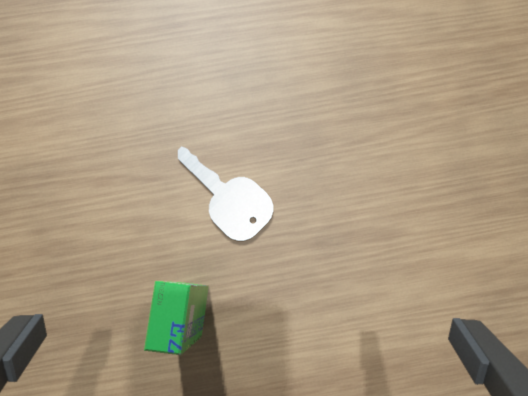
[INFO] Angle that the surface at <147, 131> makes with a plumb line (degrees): 90
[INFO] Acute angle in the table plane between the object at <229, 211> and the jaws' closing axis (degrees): 44
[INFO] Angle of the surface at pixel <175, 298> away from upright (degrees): 90
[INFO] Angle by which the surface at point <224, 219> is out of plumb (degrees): 90
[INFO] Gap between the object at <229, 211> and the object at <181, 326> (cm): 2.5
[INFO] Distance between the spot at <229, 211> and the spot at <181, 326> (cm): 7.5
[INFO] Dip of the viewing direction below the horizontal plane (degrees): 79
